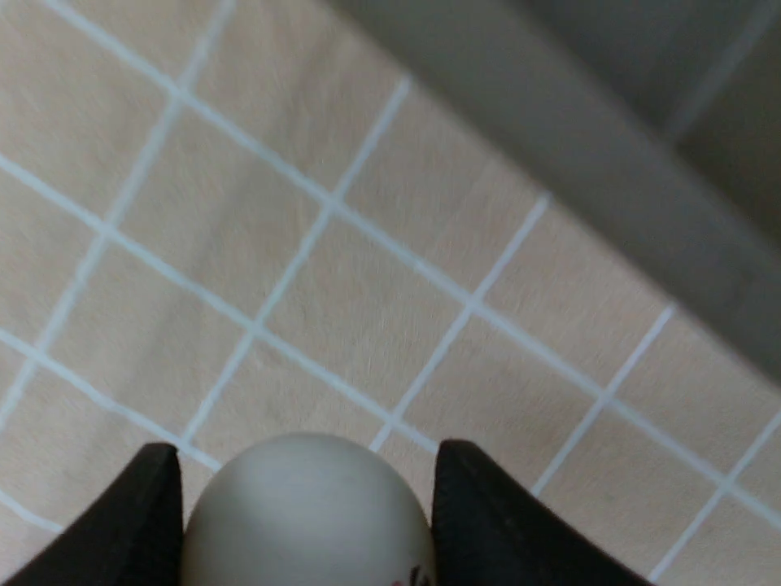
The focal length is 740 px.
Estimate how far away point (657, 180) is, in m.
0.199
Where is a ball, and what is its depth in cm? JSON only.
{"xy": [307, 518], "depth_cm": 10.8}
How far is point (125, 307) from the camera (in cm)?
20.2
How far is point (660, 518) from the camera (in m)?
0.224
